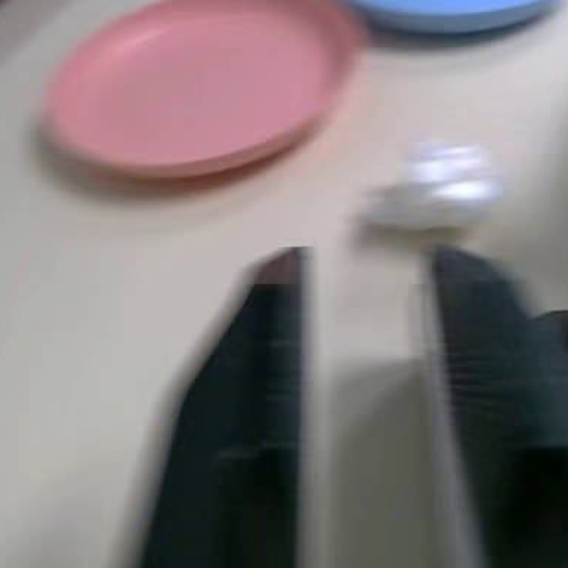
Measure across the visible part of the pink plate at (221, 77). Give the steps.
Physical size ~ 19.0 cm
Edges: (50, 121), (361, 43)
Size in the image = sqrt((361 - 50)**2 + (121 - 43)**2) = 321 px
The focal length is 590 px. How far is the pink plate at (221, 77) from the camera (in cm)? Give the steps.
Depth = focal length * physical size / size in the image = 590 * 19.0 / 321 = 34.9 cm
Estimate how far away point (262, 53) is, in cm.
38.9
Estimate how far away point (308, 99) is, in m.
0.347
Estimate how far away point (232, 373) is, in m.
0.068
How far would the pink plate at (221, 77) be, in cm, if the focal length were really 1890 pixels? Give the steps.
Depth = focal length * physical size / size in the image = 1890 * 19.0 / 321 = 111.9 cm
